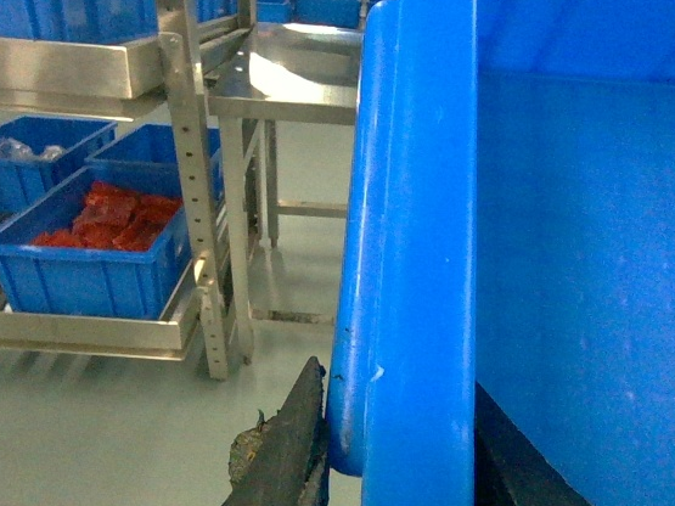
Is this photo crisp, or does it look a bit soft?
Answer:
A bit soft
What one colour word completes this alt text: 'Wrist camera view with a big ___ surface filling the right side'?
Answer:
Blue
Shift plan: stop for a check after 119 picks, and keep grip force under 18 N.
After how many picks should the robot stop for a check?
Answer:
After 119 picks
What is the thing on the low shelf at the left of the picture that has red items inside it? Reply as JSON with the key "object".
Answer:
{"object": "plastic crate"}
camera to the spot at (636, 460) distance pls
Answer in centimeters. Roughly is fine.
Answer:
21
